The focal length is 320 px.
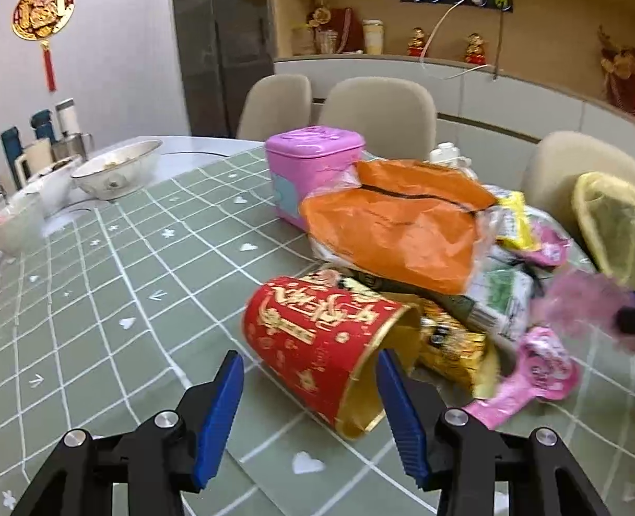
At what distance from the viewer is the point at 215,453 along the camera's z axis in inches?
2.86

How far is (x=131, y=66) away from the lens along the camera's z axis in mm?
1424

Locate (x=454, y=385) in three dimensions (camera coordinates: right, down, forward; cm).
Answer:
(8.5, 7.7, 17.3)

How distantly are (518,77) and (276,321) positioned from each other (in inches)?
41.71

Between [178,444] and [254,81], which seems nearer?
[178,444]

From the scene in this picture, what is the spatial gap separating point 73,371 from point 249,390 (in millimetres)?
145

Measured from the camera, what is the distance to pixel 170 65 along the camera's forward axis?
1.62 meters

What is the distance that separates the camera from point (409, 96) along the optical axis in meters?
0.86

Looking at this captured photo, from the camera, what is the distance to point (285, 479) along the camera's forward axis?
13.3cm

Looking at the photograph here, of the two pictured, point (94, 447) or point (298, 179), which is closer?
point (94, 447)

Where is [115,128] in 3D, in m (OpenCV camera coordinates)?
(-1.191, -0.801, 1.528)

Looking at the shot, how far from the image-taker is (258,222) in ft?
1.15

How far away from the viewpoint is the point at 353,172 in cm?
28.6

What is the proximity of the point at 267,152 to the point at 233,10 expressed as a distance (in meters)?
1.53

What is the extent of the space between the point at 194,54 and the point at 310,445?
2033 mm

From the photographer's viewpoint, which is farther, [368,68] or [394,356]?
[368,68]

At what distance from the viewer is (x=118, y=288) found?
0.857 feet

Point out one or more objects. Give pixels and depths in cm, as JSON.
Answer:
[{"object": "pink tin", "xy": [312, 172], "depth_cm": 28.1}, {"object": "orange bag", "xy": [400, 224], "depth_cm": 22.6}, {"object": "green checked tablecloth", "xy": [103, 313], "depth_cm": 23.3}]
